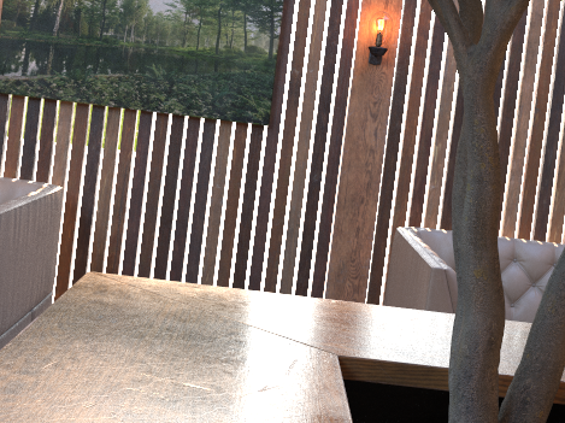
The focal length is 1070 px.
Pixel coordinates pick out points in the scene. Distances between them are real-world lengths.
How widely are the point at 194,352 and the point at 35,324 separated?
1.10 ft

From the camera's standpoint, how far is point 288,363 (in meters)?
2.11

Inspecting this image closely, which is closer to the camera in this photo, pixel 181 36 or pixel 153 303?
pixel 153 303

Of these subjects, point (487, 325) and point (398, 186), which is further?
point (398, 186)

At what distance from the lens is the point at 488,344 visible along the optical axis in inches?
73.6

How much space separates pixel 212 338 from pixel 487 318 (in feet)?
2.08

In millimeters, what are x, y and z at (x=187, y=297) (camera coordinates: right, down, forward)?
(-234, 209, 2650)

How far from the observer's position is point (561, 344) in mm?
1927

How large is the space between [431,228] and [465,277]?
183 inches

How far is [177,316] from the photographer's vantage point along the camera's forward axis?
2.42 meters

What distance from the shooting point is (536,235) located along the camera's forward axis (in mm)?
6488

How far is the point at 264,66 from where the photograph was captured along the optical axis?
631cm

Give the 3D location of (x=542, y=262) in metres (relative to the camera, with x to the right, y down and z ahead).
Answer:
(1.53, 0.30, 6.27)

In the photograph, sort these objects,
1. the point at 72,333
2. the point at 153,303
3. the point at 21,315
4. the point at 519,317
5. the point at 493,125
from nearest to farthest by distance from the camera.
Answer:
the point at 493,125
the point at 72,333
the point at 153,303
the point at 21,315
the point at 519,317

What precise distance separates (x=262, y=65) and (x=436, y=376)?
14.0ft

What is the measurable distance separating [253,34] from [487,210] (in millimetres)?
4615

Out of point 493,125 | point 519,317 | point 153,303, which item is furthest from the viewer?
point 519,317

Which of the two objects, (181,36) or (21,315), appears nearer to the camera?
(21,315)

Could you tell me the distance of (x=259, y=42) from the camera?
6294 millimetres

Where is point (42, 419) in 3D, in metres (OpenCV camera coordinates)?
(-0.35, 0.30, 1.59)

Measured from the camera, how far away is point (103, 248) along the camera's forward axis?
255 inches

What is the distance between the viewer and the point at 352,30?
6355mm

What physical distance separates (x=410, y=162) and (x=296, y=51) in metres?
0.96
